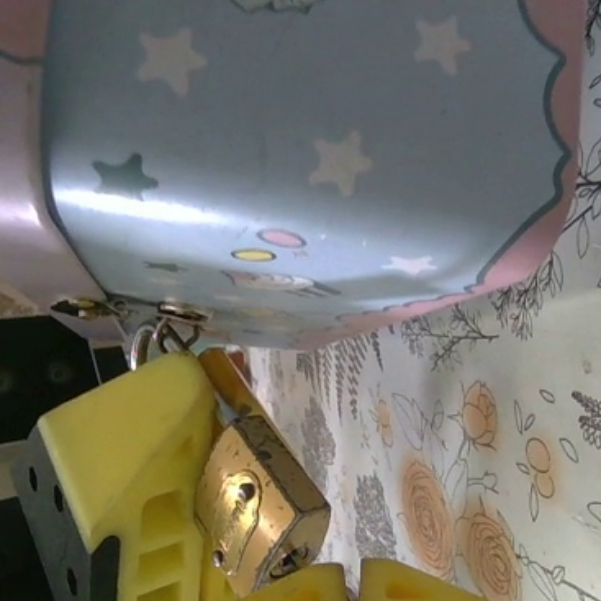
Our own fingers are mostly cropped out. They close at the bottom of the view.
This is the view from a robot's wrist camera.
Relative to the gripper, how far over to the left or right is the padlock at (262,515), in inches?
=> left: 0.6
